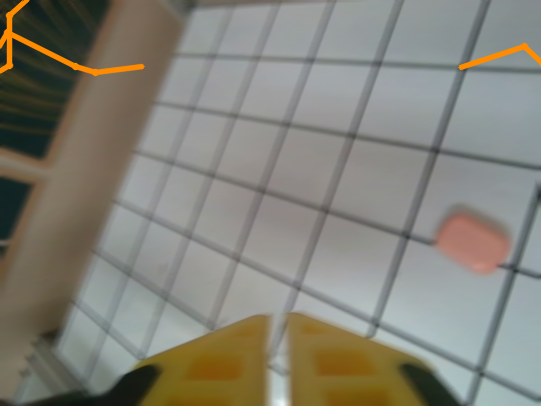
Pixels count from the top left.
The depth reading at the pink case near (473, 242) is 0.31m.
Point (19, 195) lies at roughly 0.56m from the camera.
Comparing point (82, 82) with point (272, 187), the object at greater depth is point (82, 82).
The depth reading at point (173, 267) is 0.52m.
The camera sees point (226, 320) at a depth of 0.45m.
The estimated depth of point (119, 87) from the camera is 0.64m.
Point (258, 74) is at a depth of 0.52m.
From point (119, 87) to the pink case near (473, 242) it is 0.64m.
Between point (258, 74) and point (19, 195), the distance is 0.45m.
